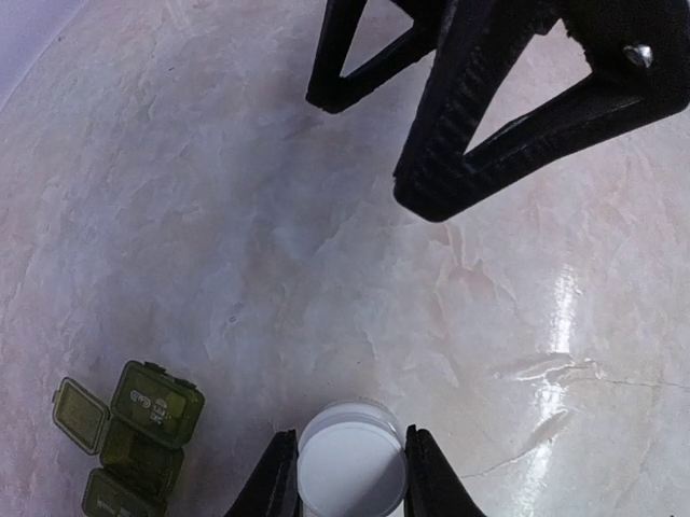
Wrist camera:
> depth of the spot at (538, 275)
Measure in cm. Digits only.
17.3
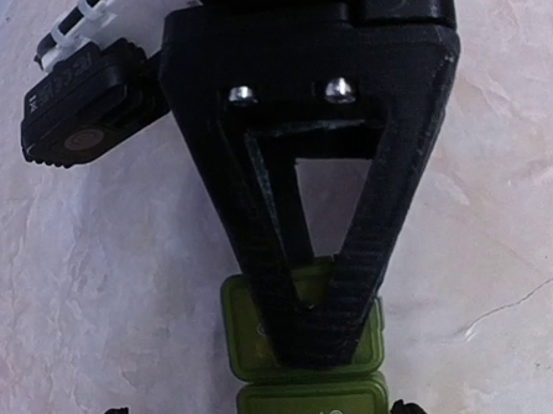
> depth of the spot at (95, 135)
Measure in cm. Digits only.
13.7
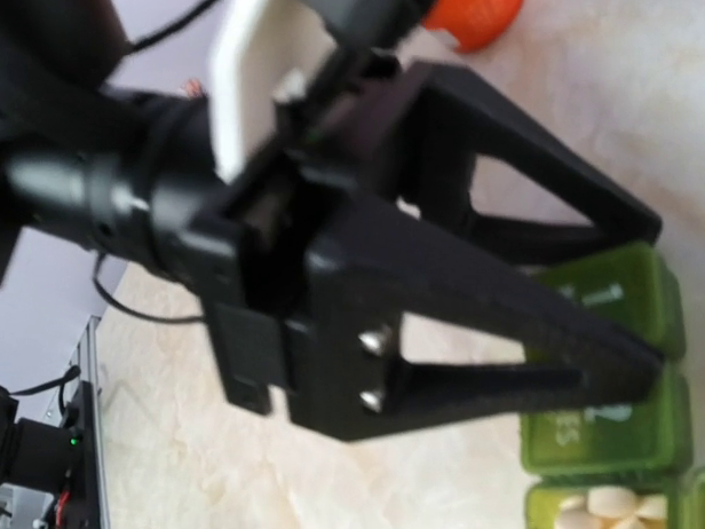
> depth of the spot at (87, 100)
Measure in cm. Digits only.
14.4
